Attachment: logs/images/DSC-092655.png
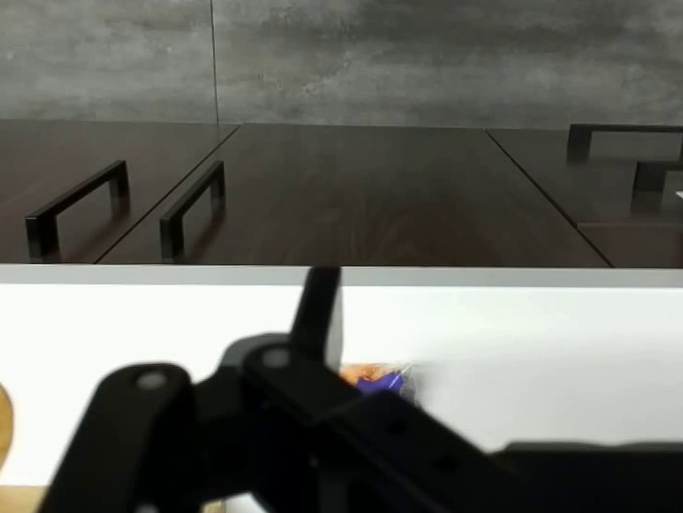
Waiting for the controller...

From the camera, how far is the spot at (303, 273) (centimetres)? Roughly 50.8 cm.
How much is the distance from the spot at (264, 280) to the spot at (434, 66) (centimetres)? Roughly 87.0 cm.
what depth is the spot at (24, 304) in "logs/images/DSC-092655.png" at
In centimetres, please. Around 49.7 cm.
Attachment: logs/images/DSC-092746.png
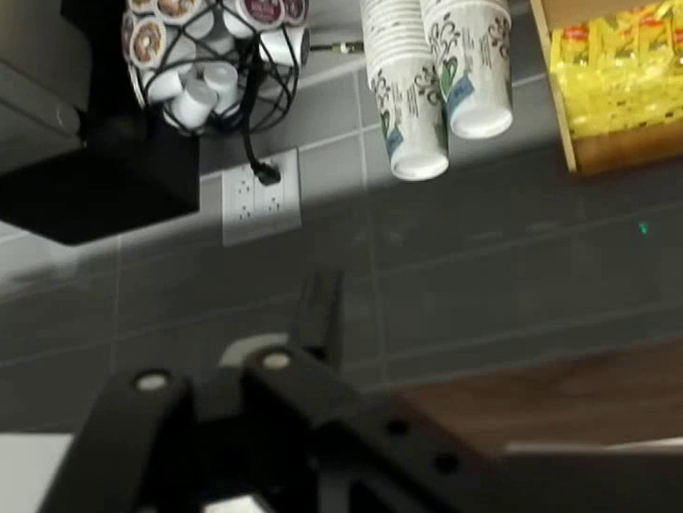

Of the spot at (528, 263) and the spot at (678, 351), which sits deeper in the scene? Farther: the spot at (528, 263)
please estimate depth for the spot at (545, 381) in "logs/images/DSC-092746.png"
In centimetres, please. Roughly 40.8 cm.
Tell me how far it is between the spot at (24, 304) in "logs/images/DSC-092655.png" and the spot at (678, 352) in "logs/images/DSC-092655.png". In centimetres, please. 47.1 cm
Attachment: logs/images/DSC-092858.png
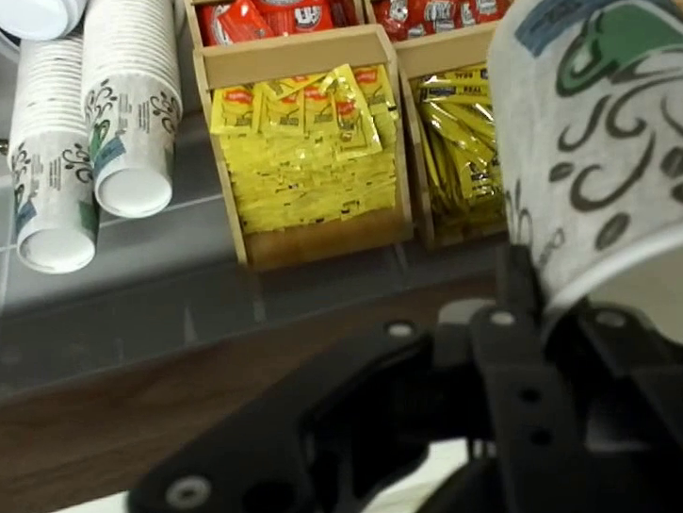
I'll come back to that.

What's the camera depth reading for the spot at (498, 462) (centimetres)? Maybe 8.5 cm.
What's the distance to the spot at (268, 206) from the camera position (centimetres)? Approximately 63.6 cm.
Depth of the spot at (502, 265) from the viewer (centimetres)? Close to 15.4 cm.
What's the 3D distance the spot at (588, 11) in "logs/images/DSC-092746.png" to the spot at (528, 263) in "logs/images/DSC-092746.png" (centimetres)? 28.8 cm
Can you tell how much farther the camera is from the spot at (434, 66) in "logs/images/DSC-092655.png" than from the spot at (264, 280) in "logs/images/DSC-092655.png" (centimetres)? The spot at (434, 66) in "logs/images/DSC-092655.png" sits 75.5 cm further back.
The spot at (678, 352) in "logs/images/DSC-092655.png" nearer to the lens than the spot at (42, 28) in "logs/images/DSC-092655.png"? Yes.
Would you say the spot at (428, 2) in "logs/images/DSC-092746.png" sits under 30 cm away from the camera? No.
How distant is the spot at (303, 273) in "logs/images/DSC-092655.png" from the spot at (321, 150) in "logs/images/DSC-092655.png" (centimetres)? That's roughly 53.7 cm.
